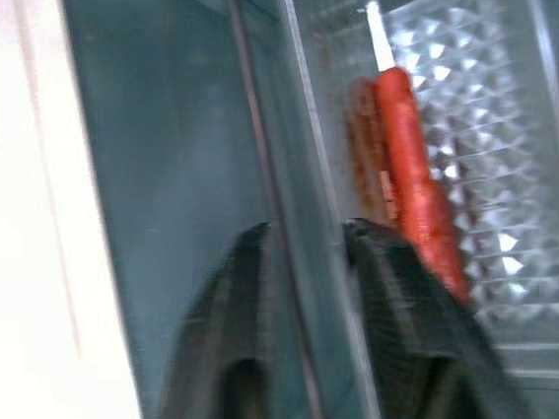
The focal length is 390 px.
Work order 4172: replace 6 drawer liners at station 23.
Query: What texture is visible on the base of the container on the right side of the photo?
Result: The base has a regular pattern of small, shiny raised bumps.
Query: Which lies at the greater depth: the point at (363, 233) or the point at (473, 44)?
Result: The point at (473, 44)
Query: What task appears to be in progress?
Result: Possibly picking an item from a tray
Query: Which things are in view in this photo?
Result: Dark gripper fingers, a bumpy-based tray, a reddish sausage-like item, a dark teal surface and a pale surface
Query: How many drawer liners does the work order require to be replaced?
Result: The work order requires 6 drawer liners to be replaced.
Query: From this vantage point, how far off is the sausage tray @ (464, 112), in inches?
Result: 10.5 inches
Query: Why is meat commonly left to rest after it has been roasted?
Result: Resting allows the juices to redistribute, so that less liquid is lost when the meat is carved.
Query: Depth check: which is nearer the camera, the point at (558, 235) or the point at (251, 231)?
Result: The point at (251, 231)
